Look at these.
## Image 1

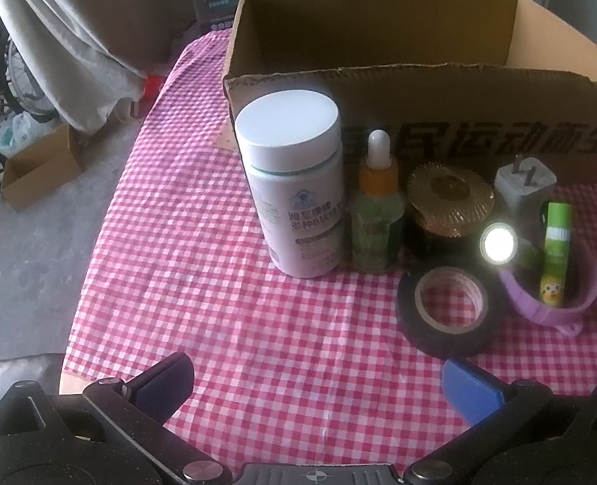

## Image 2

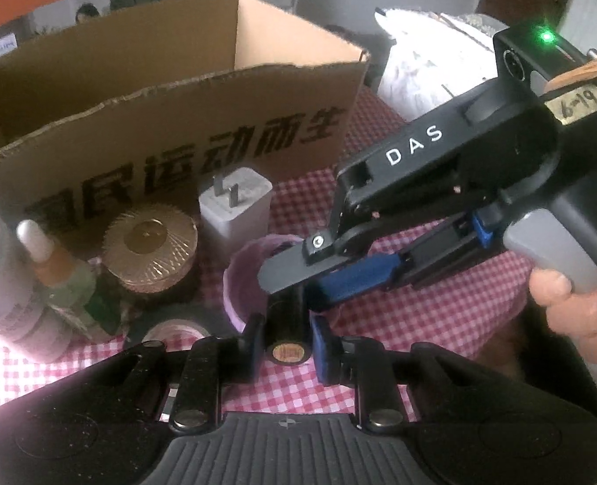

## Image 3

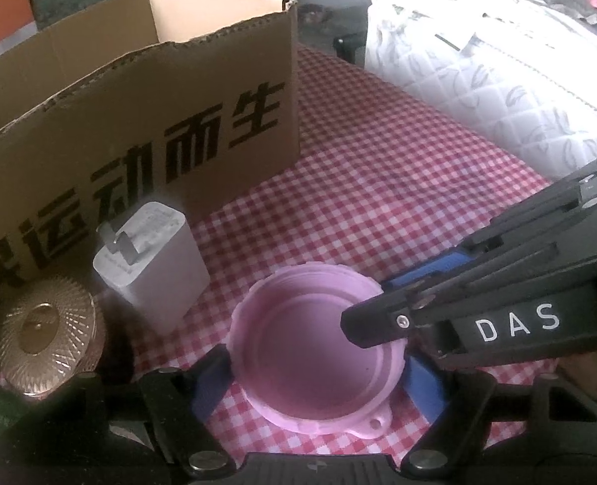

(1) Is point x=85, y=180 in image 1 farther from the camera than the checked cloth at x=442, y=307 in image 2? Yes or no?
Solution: Yes
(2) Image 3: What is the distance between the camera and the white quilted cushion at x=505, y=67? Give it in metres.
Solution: 0.426 m
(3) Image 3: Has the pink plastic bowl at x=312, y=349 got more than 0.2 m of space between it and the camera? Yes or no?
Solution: No
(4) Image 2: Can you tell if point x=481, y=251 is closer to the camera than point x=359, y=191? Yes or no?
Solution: No
